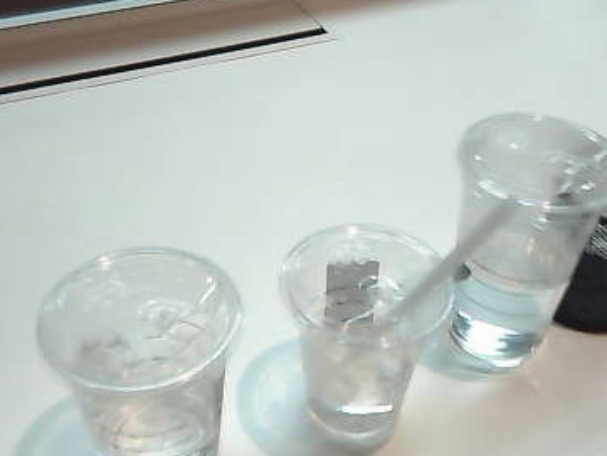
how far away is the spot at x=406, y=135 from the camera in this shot 718 millimeters.
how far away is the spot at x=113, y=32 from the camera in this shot 855 millimeters.
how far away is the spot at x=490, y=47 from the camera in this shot 862 millimeters.
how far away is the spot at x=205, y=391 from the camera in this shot 370 millimeters.
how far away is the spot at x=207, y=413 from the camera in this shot 387 millimeters.
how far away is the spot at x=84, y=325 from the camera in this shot 358 millimeters.
